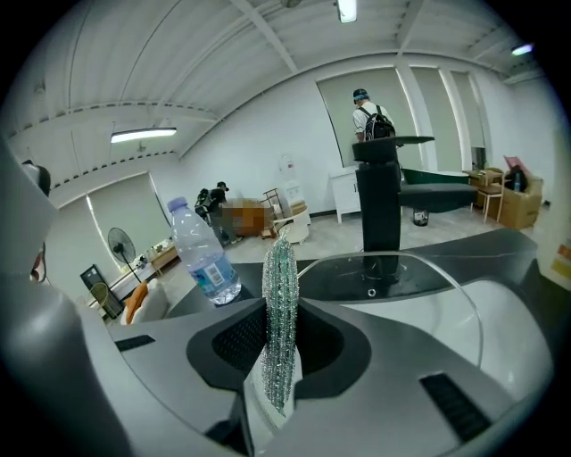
Input: Quick one: depth of the black tap at (381,196)?
1: 6 centimetres
2: 3 centimetres
3: 1 centimetre
4: 12 centimetres
Output: 4: 12 centimetres
Input: Which one is more in the foreground, the point at (161,270) or the point at (290,119)?
1: the point at (290,119)
2: the point at (161,270)
Output: 1: the point at (290,119)
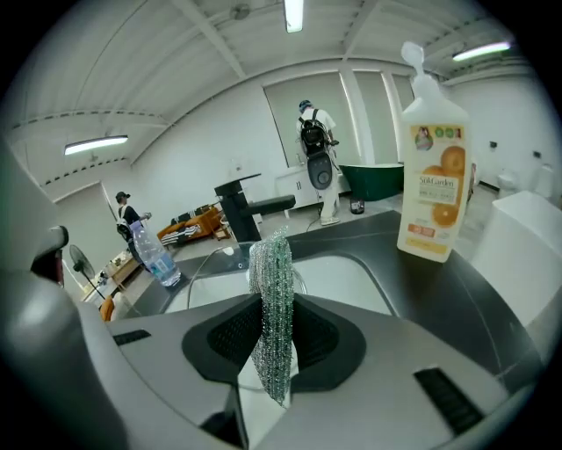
Input: Quick one: depth of the point at (179,180)?
1: 58 centimetres
2: 260 centimetres
3: 123 centimetres
Output: 2: 260 centimetres
Input: Which one is more in the foreground, the point at (192,139) or the point at (262,203)?
1: the point at (192,139)
2: the point at (262,203)
Output: 2: the point at (262,203)
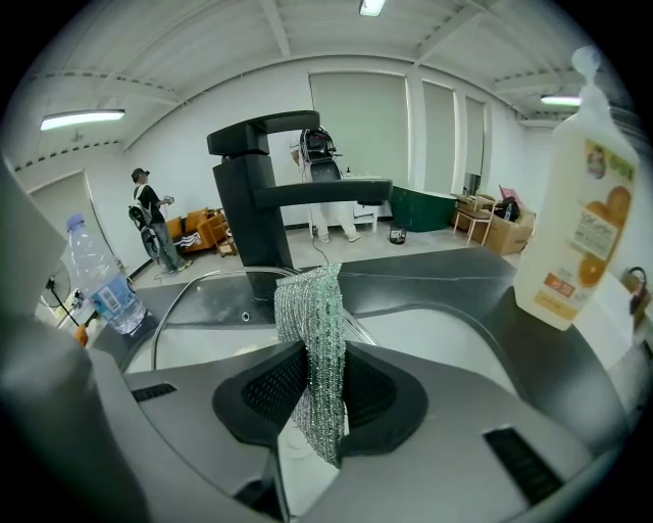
Input: Quick one: depth of the black faucet at (260,190)?
1: 11 centimetres
2: 3 centimetres
3: 6 centimetres
Output: 1: 11 centimetres
Input: Which one is more in the foreground, the point at (252,146) or the point at (405,147)?
1: the point at (405,147)
2: the point at (252,146)
Output: 2: the point at (252,146)
